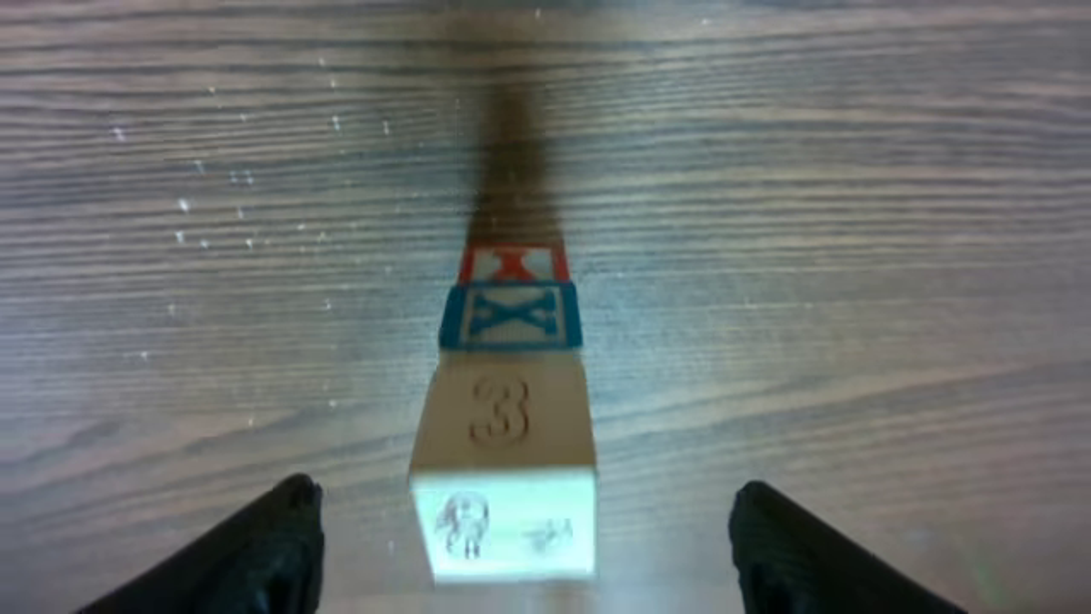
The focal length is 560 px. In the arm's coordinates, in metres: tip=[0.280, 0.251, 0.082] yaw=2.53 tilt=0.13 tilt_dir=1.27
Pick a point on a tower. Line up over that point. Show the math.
Tower: pixel (508, 425)
Where the gripper would land: (539, 507)
Error right in the picture ~ -0.005 m
Error up in the picture ~ 0.009 m
Picture right, in the arm's axes = (cos(yaw), sin(yaw)) = (cos(2.53), sin(2.53)) = (-0.819, 0.574)
Picture up, in the arm's axes = (-sin(yaw), cos(yaw)) = (-0.574, -0.819)
Move = error right * picture right + error up * picture up = -0.005 * (-0.819, 0.574) + 0.009 * (-0.574, -0.819) = (-0.001, -0.010) m
New position = tip + move = (0.280, 0.251) + (-0.001, -0.010) = (0.279, 0.241) m
Length of the move = sqrt((-0.001)**2 + (-0.010)**2) = 0.010 m
Lined up before the move (within 0.02 m)? 0.010 < 0.02, so yes
